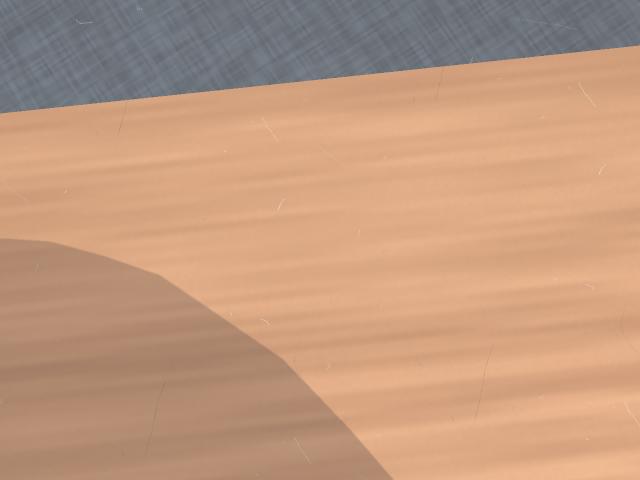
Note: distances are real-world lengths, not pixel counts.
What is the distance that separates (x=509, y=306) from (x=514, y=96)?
0.116 ft

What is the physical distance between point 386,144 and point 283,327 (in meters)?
0.035

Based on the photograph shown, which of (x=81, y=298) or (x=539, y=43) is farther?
(x=539, y=43)

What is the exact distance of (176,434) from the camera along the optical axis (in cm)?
21.0

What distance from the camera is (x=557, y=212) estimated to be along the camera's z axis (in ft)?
0.704

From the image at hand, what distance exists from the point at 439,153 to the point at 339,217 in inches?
0.78

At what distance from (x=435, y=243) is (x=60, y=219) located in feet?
0.203

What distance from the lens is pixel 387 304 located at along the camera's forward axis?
0.212m

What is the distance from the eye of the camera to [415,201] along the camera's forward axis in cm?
21.5

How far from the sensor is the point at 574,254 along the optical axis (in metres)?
0.213

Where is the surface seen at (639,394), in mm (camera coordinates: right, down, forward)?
(51, 25, 210)

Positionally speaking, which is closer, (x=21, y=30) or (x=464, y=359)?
(x=464, y=359)

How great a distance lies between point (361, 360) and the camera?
0.211 m

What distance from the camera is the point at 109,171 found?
217 millimetres

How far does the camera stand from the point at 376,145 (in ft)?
0.711

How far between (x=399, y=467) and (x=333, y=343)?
0.074 feet

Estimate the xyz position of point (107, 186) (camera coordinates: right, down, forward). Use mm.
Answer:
(-35, -9, 216)

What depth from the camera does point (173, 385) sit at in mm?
211

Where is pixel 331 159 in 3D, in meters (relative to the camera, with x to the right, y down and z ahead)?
(0.002, -0.013, 0.216)

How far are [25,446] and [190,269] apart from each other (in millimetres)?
39
